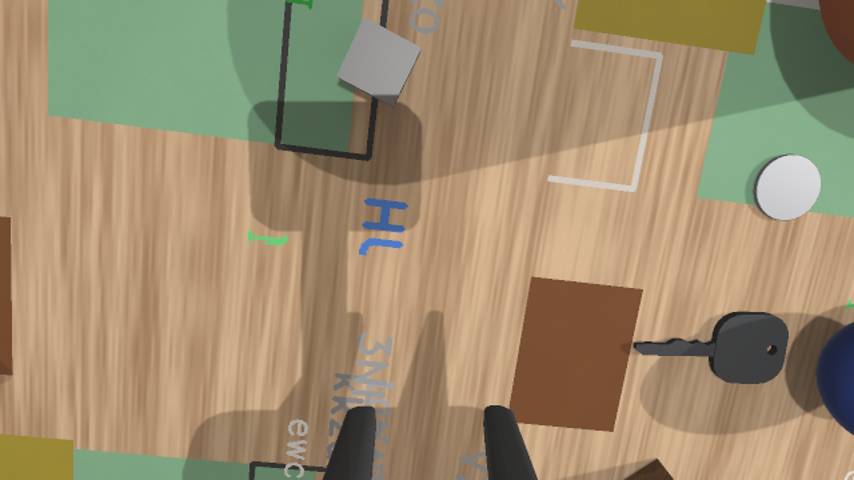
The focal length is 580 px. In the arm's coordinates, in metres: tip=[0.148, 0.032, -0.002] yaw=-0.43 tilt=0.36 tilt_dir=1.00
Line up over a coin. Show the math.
Coin: at (786, 187)
Going straight down, the gripper lands at: (416, 292)
Gap right in the picture: about 0.130 m
Gap up in the picture: about 0.036 m
Picture right, in the arm's axes = (cos(yaw), sin(yaw)) = (cos(-0.43), sin(-0.43)) = (0.909, -0.417)
Picture up, in the arm's axes = (-sin(yaw), cos(yaw)) = (0.417, 0.909)
Move = gap right * picture right + gap up * picture up = 0.130 * (0.909, -0.417) + 0.036 * (0.417, 0.909) = (0.133, -0.021) m
Target = tip + move = (0.148, 0.032) + (0.133, -0.021) = (0.281, 0.011) m
Length of the move = sqrt(0.133^2 + (-0.021)^2) = 0.135 m
Lined up before moving (within 0.02 m)? 0.135 >= 0.02, so no
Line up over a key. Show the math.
Key: at (734, 347)
Going straight down, the gripper lands at: (416, 292)
Gap right in the picture: about 0.117 m
Gap up in the picture: about -0.022 m
Picture right, in the arm's axes = (cos(yaw), sin(yaw)) = (cos(-0.43), sin(-0.43)) = (0.909, -0.417)
Picture up, in the arm's axes = (-sin(yaw), cos(yaw)) = (0.417, 0.909)
Move = gap right * picture right + gap up * picture up = 0.117 * (0.909, -0.417) + (-0.022) * (0.417, 0.909) = (0.097, -0.069) m
Target = tip + move = (0.148, 0.032) + (0.097, -0.069) = (0.245, -0.037) m
Length of the move = sqrt(0.097^2 + (-0.069)^2) = 0.119 m
Lined up before moving (within 0.02 m)? 0.119 >= 0.02, so no
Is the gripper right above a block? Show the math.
Block: at (378, 62)
Going straight down, the gripper lands at: (416, 292)
Gap right in the picture: about -0.011 m
Gap up in the picture: about 0.076 m
Picture right, in the arm's axes = (cos(yaw), sin(yaw)) = (cos(-0.43), sin(-0.43)) = (0.909, -0.417)
Picture up, in the arm's axes = (-sin(yaw), cos(yaw)) = (0.417, 0.909)
Move = gap right * picture right + gap up * picture up = -0.011 * (0.909, -0.417) + 0.076 * (0.417, 0.909) = (0.022, 0.074) m
Target = tip + move = (0.148, 0.032) + (0.022, 0.074) = (0.170, 0.106) m
Length of the move = sqrt(0.022^2 + 0.074^2) = 0.077 m
Lined up (within 0.02 m)? 0.077 >= 0.02, so no
